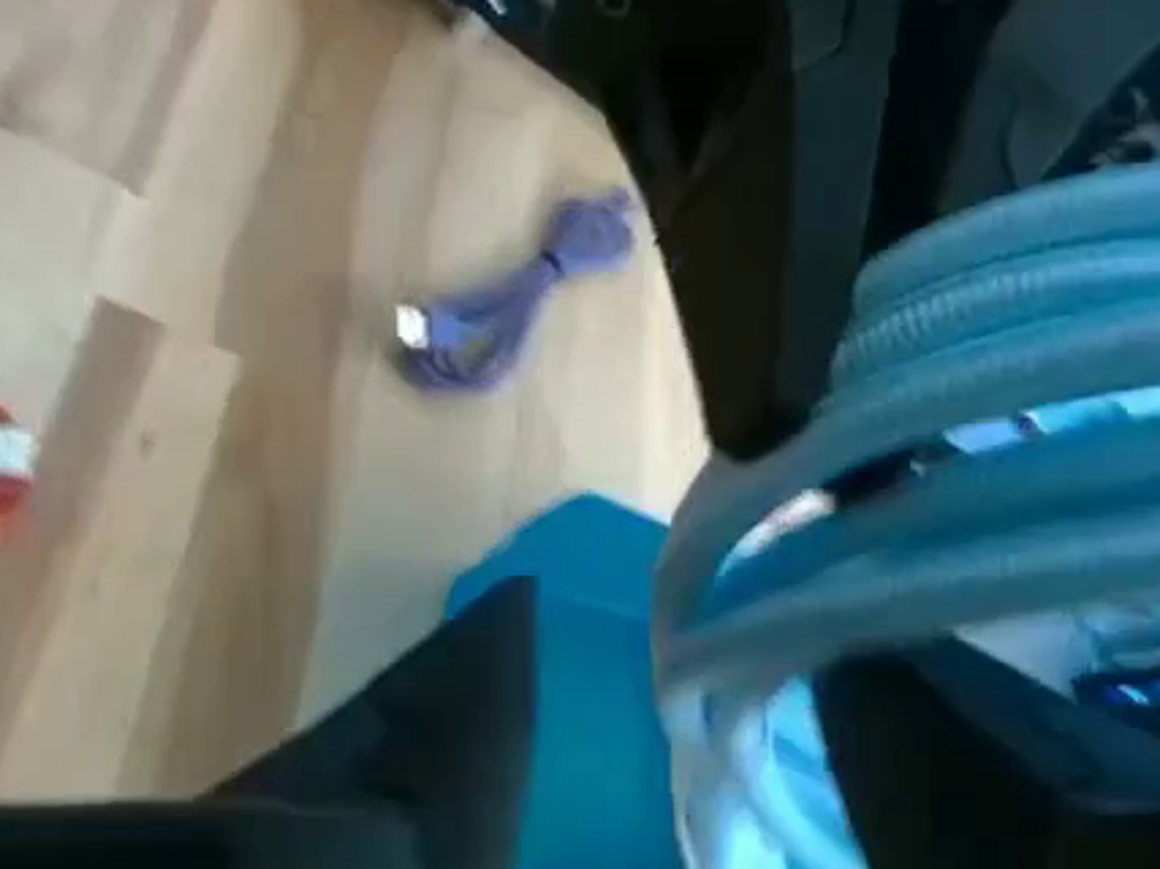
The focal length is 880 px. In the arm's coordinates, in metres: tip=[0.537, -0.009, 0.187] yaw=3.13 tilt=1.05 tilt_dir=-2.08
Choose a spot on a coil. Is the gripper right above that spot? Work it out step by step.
Coil: at (1047, 376)
Going straight down, the gripper lands at: (688, 607)
Offset right in the picture ~ -0.012 m, ignoring height (the point only appears right of the landing spot because of the viewpoint)
Offset up in the picture ~ 0.002 m
Picture right, in the arm's axes = (cos(yaw), sin(yaw)) = (cos(3.13), sin(3.13)) = (-1.000, 0.012)
Picture up, in the arm's axes = (-sin(yaw), cos(yaw)) = (-0.012, -1.000)
Move = offset right * picture right + offset up * picture up = -0.012 * (-1.000, 0.012) + 0.002 * (-0.012, -1.000) = (0.012, -0.002) m
New position = tip + move = (0.537, -0.009) + (0.012, -0.002) = (0.549, -0.011) m
Length of the move = sqrt(0.012**2 + (-0.002)**2) = 0.012 m
Lined up (within 0.02 m)? 0.012 < 0.02, so yes
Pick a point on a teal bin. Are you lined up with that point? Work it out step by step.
Teal bin: at (571, 579)
Going straight down, the gripper lands at: (688, 607)
Offset right in the picture ~ 0.094 m, ignoring height (the point only appears left of the landing spot because of the viewpoint)
Offset up in the picture ~ 0.071 m
Picture right, in the arm's axes = (cos(yaw), sin(yaw)) = (cos(3.13), sin(3.13)) = (-1.000, 0.012)
Picture up, in the arm's axes = (-sin(yaw), cos(yaw)) = (-0.012, -1.000)
Move = offset right * picture right + offset up * picture up = 0.094 * (-1.000, 0.012) + 0.071 * (-0.012, -1.000) = (-0.095, -0.070) m
New position = tip + move = (0.537, -0.009) + (-0.095, -0.070) = (0.442, -0.079) m
Length of the move = sqrt((-0.095)**2 + (-0.070)**2) = 0.118 m
Lined up (within 0.02 m)? 0.118 >= 0.02, so no
